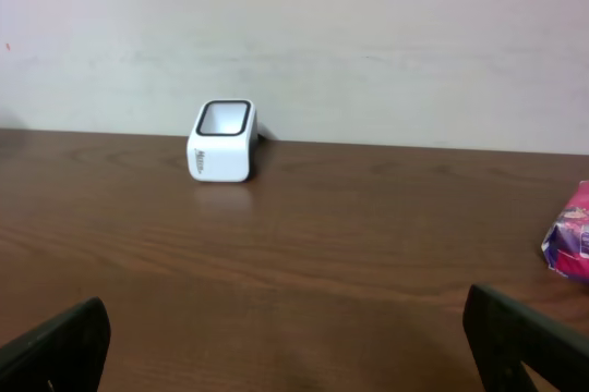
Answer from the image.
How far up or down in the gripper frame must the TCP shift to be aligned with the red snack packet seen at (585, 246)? 3.7 inches down.
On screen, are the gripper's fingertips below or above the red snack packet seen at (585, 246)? Below.
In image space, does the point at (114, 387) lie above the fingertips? No.
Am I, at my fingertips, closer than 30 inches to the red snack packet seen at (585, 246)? Yes.
